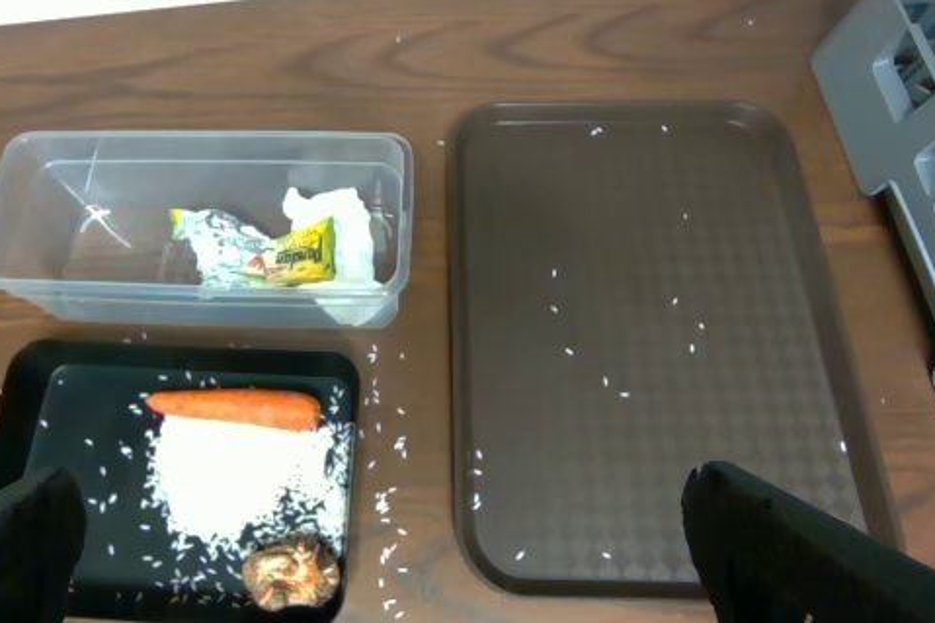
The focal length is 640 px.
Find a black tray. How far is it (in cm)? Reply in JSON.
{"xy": [639, 196], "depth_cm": 55.0}
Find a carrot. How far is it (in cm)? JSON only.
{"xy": [256, 407], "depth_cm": 46.9}
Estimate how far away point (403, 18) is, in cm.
65.2
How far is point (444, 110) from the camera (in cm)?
60.2
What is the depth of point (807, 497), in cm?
44.6
